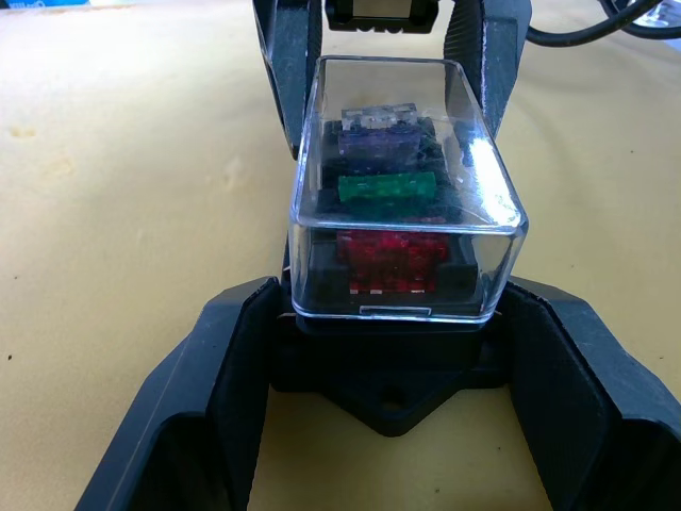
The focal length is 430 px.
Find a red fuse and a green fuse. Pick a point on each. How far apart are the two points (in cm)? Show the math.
Red fuse: at (388, 261), depth ~ 8.0 cm
Green fuse: at (417, 183), depth ~ 8.6 cm
Offset in the image plane ~ 1.7 cm
Depth offset = 8.6 - 8.0 = 0.6 cm
Straight-line distance = sqrt(offset in the image plane**2 + depth offset**2) = sqrt(1.7**2 + 0.6**2) = 1.8 cm
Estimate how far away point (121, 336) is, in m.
0.11
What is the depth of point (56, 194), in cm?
15.6
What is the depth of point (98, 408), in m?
0.09
